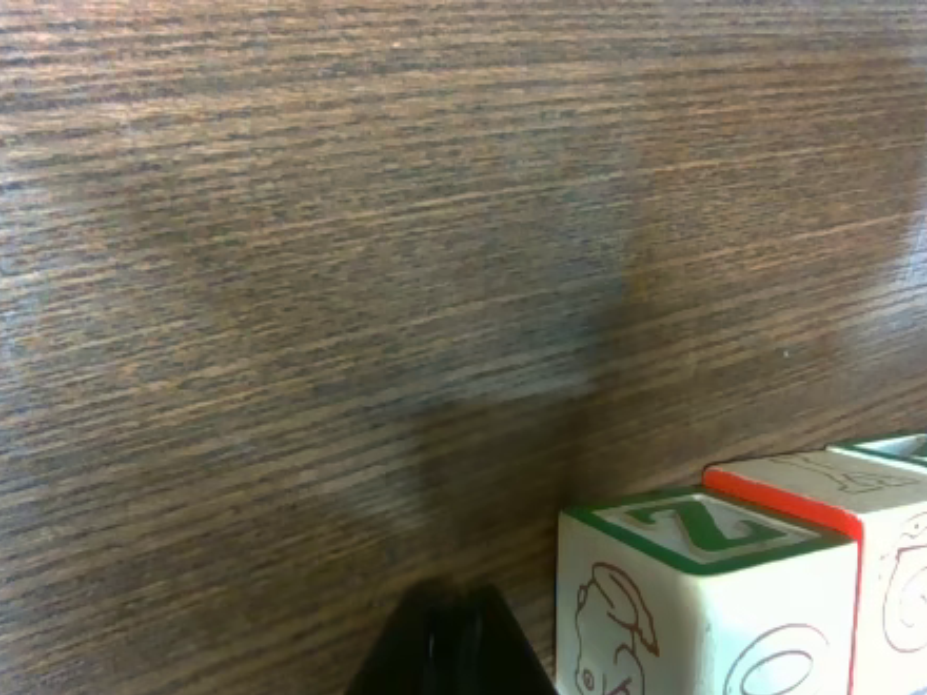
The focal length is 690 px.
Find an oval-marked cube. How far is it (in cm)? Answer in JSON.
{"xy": [702, 582], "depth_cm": 8.1}
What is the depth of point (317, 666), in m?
0.093
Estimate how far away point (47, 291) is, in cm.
7.6
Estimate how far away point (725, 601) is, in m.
0.082
